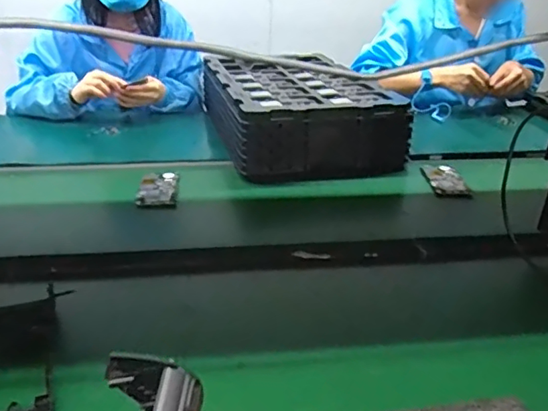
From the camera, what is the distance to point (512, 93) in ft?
4.422

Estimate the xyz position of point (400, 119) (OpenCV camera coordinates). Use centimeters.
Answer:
(23.6, -16.0, 99.3)

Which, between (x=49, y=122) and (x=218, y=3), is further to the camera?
(x=218, y=3)

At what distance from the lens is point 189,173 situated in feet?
3.257

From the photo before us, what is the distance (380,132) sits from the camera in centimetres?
98.5

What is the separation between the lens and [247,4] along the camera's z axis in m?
2.241

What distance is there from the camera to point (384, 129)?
3.234 feet

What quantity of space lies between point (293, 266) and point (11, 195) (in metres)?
0.516

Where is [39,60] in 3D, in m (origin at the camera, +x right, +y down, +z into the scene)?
(-0.561, -0.348, 1.277)

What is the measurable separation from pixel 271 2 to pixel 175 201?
63.87 inches

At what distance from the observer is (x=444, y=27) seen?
4.505 feet

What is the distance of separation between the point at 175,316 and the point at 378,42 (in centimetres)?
98.2

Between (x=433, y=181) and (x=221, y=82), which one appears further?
(x=221, y=82)

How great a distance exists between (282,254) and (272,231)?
26.7cm

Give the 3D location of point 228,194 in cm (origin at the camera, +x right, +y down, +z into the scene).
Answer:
(-8.1, -2.0, 95.7)

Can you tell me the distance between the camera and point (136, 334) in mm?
601

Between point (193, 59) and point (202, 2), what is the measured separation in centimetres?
91.3

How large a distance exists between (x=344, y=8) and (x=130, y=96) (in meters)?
1.389

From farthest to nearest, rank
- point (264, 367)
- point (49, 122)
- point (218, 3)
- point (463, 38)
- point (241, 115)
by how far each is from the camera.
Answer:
point (218, 3)
point (463, 38)
point (49, 122)
point (241, 115)
point (264, 367)

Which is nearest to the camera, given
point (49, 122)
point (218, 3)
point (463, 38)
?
point (49, 122)

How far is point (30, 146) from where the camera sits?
113.9 cm

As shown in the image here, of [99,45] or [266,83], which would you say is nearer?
[266,83]

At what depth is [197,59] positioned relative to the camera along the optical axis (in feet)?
4.595
